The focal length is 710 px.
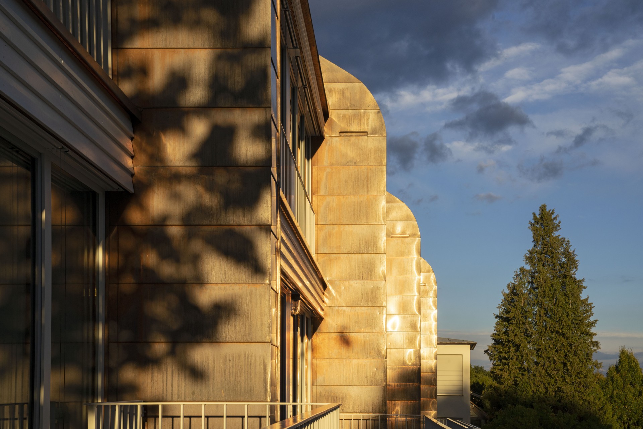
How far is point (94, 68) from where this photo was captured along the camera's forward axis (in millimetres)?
6008

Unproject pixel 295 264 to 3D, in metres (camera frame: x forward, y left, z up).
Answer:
(11.45, 0.42, -0.81)

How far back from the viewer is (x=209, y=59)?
7188 millimetres

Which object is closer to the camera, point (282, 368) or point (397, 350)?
point (282, 368)

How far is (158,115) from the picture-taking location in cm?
714

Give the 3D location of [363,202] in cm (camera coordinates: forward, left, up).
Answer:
(1672, -100, 27)

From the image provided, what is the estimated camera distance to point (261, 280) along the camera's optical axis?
22.9ft

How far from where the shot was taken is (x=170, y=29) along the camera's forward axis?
285 inches

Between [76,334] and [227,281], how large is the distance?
1.48m

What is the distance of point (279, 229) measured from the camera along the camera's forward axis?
24.8 feet

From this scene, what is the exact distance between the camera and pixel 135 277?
691 cm

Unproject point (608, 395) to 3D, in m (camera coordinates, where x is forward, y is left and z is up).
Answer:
(50.91, -20.60, -12.98)

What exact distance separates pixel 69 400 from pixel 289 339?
20.9 feet

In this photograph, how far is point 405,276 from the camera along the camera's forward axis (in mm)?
26953

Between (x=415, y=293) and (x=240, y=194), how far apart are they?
2040 cm

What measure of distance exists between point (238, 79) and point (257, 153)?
2.59 feet

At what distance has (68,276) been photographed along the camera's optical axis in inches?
239

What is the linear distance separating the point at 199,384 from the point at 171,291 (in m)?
0.94

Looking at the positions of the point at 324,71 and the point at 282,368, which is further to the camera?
the point at 324,71

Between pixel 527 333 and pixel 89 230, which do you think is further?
pixel 527 333

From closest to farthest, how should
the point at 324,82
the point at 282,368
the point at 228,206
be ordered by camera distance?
1. the point at 228,206
2. the point at 282,368
3. the point at 324,82

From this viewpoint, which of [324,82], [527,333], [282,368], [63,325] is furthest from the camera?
[527,333]

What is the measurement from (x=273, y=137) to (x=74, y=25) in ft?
7.05
